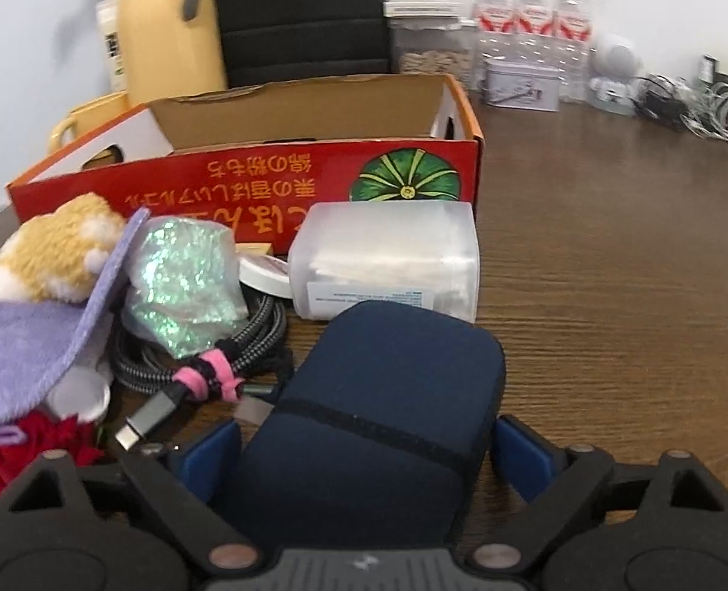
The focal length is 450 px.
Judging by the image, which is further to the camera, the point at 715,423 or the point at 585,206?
the point at 585,206

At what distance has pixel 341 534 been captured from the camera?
0.328 ft

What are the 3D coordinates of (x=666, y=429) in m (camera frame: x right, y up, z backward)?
(0.126, -0.054, -0.150)

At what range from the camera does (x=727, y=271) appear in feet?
0.783

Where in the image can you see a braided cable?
(209, 354)

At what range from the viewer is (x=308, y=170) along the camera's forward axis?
23.0 centimetres

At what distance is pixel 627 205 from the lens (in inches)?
12.43

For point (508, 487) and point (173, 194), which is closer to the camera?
point (508, 487)

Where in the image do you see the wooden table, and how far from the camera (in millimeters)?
[638,318], 207 millimeters

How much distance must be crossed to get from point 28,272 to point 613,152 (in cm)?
53.3

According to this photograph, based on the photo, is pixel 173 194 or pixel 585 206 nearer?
pixel 173 194

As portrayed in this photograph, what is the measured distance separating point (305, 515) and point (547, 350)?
137 mm

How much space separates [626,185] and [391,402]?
34.5 cm

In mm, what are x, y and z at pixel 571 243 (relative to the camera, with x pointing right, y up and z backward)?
(133, 35, -268)

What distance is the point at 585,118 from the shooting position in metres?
0.543

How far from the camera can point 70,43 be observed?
682mm

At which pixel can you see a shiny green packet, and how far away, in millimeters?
(182, 280), 174 millimeters

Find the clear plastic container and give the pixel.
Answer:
[384,269]

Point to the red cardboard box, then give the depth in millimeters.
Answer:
(245,179), 235 millimeters

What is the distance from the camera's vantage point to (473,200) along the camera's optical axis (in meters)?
0.232

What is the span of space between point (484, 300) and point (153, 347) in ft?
0.542

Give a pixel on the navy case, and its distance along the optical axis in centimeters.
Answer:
(384, 414), 12.5 centimeters

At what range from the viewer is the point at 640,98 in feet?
1.938
